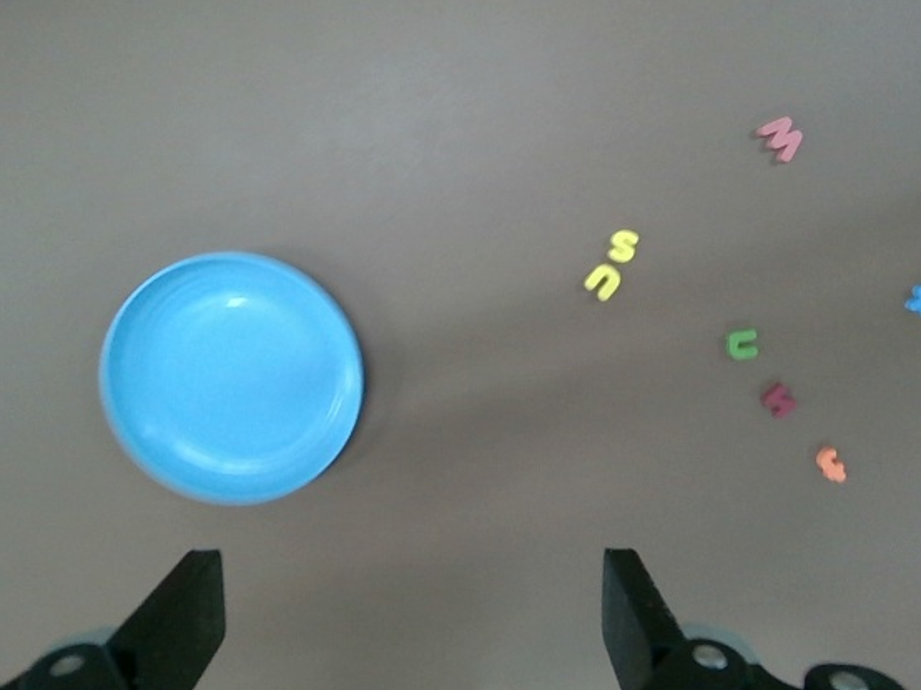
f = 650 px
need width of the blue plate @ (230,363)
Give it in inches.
7.8 inches

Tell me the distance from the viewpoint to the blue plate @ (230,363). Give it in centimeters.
51.0 centimeters

